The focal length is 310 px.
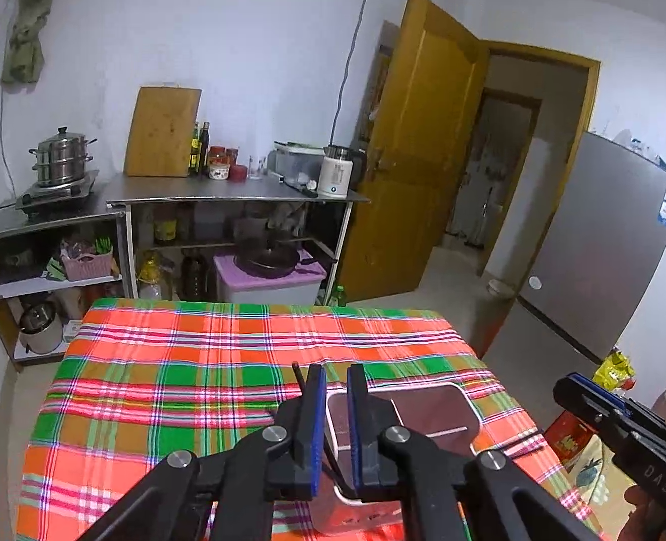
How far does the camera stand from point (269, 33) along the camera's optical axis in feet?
4.006

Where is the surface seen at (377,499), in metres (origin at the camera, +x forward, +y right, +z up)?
(0.063, 0.011, -0.058)

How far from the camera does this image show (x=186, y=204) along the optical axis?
136.1 centimetres

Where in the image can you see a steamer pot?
[62, 163]

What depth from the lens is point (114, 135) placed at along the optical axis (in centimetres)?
108.5

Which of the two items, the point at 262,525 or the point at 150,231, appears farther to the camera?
the point at 150,231

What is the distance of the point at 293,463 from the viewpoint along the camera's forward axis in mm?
69

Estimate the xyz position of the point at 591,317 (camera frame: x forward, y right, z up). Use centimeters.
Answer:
(85.3, 97.6, -15.6)

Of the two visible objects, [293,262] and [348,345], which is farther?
[293,262]

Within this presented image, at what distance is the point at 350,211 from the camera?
1504mm

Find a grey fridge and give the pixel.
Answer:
(605,244)

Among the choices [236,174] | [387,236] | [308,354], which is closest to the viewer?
[308,354]

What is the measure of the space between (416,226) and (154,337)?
5.932ft

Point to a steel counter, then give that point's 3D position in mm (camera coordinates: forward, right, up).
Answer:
(233, 193), at (1172, -399, 311)

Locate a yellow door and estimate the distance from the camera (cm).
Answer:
(419, 168), 174.2 cm

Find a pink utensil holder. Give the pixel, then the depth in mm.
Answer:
(414, 410), 288 mm

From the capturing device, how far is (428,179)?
5.998 feet

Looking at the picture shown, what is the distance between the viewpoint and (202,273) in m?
1.554

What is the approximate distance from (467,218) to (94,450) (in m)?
4.027

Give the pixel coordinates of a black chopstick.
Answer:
[299, 377]

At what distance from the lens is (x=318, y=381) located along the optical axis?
10.3cm

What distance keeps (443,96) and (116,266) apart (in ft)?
6.182

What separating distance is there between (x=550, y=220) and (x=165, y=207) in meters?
1.678
